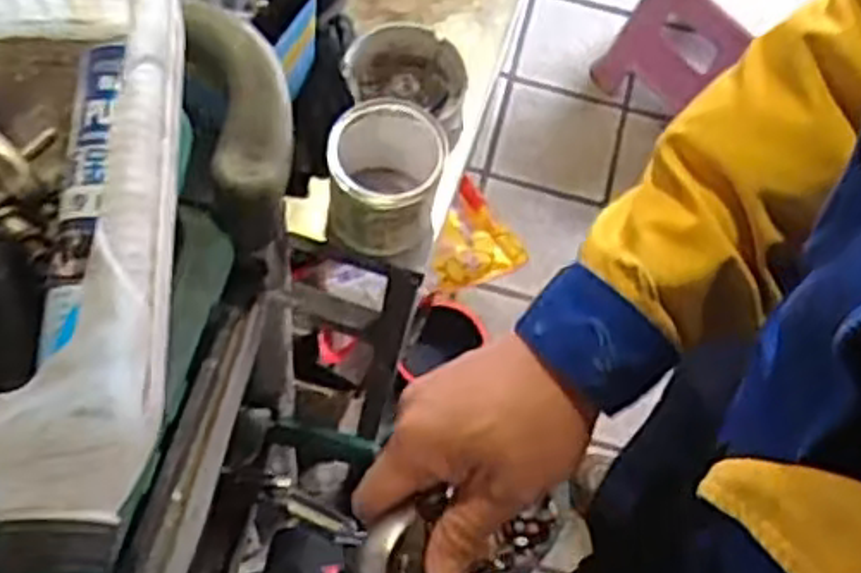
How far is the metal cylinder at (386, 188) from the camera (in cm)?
73.0
